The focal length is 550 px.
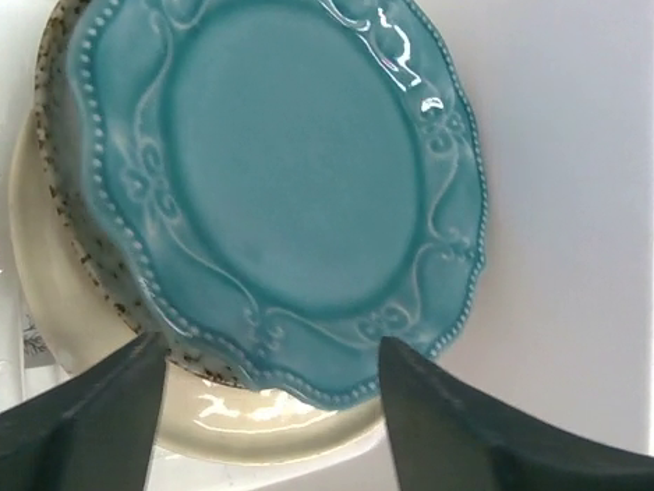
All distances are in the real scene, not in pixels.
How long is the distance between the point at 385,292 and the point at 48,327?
0.138 metres

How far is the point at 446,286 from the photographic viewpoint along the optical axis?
0.257 metres

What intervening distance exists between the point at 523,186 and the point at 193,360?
0.619 feet

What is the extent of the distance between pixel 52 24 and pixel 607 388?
0.876ft

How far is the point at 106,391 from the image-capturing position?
0.318 feet

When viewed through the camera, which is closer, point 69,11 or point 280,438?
point 69,11

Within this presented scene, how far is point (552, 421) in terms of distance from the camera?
26.9 centimetres

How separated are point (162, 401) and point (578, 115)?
0.728 feet

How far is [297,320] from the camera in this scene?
0.680 ft

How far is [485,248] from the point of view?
0.967ft

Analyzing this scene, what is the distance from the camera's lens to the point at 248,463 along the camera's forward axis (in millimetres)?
219

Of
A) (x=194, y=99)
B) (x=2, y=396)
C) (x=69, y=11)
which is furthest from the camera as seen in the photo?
(x=2, y=396)

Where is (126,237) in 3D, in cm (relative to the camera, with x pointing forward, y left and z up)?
(16.3, 6.1, 0.2)

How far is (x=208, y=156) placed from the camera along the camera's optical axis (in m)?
0.198

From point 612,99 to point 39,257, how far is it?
0.813ft

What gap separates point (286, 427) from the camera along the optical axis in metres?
0.231

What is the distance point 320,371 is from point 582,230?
0.474 feet

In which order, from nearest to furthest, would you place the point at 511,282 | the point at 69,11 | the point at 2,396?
the point at 69,11 < the point at 2,396 < the point at 511,282

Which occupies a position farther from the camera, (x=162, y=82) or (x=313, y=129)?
(x=313, y=129)

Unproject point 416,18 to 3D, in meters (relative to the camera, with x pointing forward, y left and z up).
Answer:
(0.263, -0.041, 0.104)

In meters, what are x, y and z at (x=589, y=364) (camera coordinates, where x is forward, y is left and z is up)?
(0.259, -0.120, -0.055)

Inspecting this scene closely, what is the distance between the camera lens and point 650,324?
0.798ft

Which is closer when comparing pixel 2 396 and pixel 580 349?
pixel 2 396
